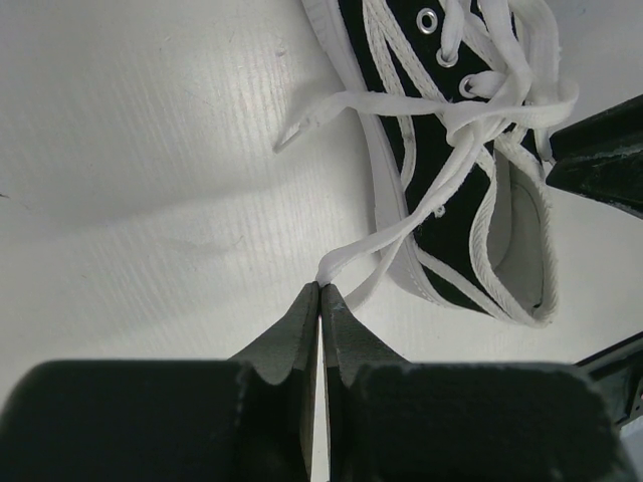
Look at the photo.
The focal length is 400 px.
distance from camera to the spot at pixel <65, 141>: 163 mm
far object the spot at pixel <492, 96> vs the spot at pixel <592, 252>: the spot at pixel <592, 252>
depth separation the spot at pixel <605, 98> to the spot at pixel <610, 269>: 77 mm
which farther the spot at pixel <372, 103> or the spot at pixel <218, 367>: the spot at pixel <372, 103>
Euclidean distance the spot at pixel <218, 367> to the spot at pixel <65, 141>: 172 mm
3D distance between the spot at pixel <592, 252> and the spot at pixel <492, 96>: 243 mm
